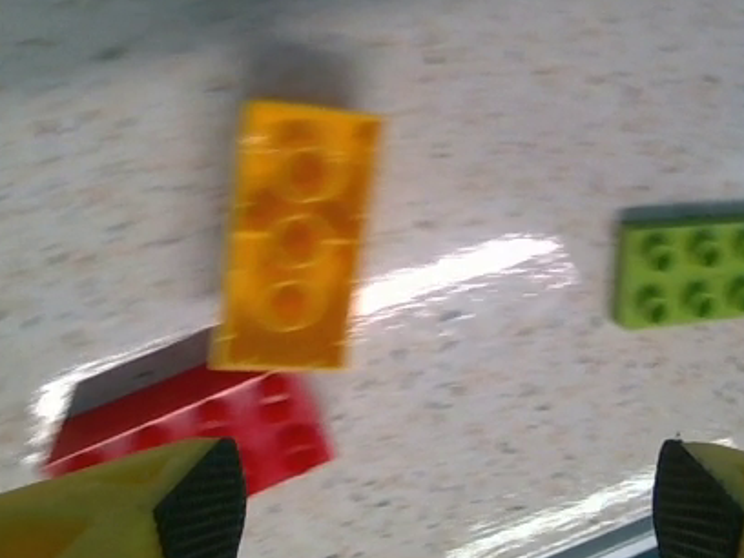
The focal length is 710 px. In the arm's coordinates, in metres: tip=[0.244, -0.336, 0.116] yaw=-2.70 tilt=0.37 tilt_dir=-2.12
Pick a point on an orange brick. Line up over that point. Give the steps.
Orange brick: at (294, 236)
Where the gripper would land: (343, 271)
Gap right in the picture ≈ -0.011 m
Gap up in the picture ≈ 0.010 m
Picture right, in the arm's axes = (cos(yaw), sin(yaw)) = (cos(-2.70), sin(-2.70)) = (-0.904, -0.427)
Picture up, in the arm's axes = (-sin(yaw), cos(yaw)) = (0.427, -0.904)
Move = gap right · picture right + gap up · picture up = -0.011 · (-0.904, -0.427) + 0.010 · (0.427, -0.904) = (0.014, -0.004) m
New position = tip + move = (0.244, -0.336) + (0.014, -0.004) = (0.258, -0.340) m
Length of the move = √(0.014² + (-0.004)²) = 0.015 m
Already lined up (within 0.02 m)? 0.015 < 0.02, so yes
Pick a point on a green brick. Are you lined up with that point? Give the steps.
Green brick: at (710, 265)
Where the gripper would land: (343, 271)
Gap right in the picture ≈ 0.110 m
Gap up in the picture ≈ -0.012 m
Picture right, in the arm's axes = (cos(yaw), sin(yaw)) = (cos(-2.70), sin(-2.70)) = (-0.904, -0.427)
Picture up, in the arm's axes = (-sin(yaw), cos(yaw)) = (0.427, -0.904)
Move = gap right · picture right + gap up · picture up = 0.110 · (-0.904, -0.427) + (-0.012) · (0.427, -0.904) = (-0.105, -0.036) m
New position = tip + move = (0.244, -0.336) + (-0.105, -0.036) = (0.139, -0.372) m
Length of the move = √((-0.105)² + (-0.036)²) = 0.111 m
Lined up (within 0.02 m)? 0.111 ≥ 0.02, so no
